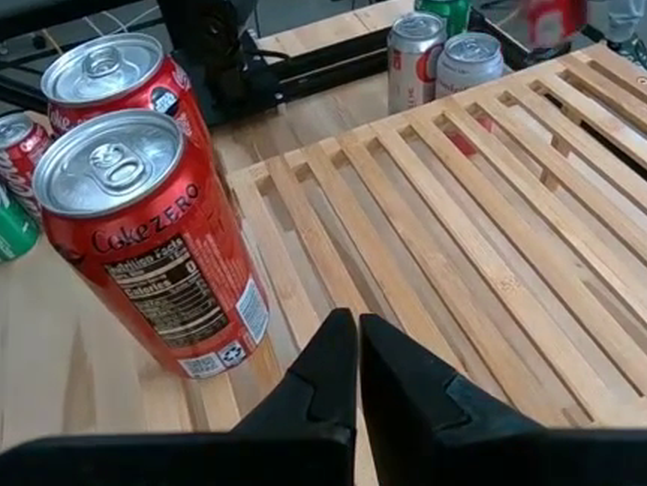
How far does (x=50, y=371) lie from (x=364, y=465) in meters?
0.356

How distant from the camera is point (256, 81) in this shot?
64.7 cm

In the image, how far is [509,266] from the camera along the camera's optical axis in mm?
277

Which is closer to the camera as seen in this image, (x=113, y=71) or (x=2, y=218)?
(x=113, y=71)

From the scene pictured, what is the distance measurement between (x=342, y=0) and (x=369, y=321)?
109.13 inches

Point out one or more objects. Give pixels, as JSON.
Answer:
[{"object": "red can", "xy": [551, 6]}]

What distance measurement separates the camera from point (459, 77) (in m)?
0.488

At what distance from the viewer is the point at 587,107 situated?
349 mm

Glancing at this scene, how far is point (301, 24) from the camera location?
2430mm

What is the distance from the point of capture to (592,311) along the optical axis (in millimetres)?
251

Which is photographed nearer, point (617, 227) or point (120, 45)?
point (120, 45)

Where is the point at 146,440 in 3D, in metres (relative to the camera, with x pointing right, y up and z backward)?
(-0.013, -0.014, -0.035)

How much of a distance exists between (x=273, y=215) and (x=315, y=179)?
0.043m

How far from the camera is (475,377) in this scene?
0.239 meters

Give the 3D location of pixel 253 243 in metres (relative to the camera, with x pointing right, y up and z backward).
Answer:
(-0.044, 0.000, -0.309)

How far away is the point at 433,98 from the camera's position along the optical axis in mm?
564

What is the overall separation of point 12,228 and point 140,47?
402 mm

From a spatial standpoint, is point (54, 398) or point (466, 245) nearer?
point (466, 245)
